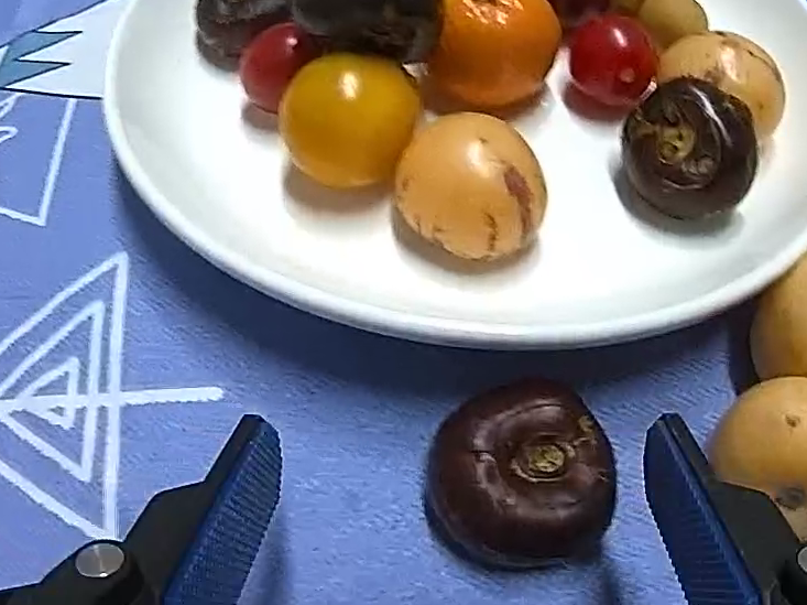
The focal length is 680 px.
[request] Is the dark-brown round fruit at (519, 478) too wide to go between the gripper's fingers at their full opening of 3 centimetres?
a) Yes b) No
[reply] a) Yes
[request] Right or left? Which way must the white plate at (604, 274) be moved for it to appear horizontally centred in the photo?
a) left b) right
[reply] a) left
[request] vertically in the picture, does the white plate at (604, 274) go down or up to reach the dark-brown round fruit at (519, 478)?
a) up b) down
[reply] b) down
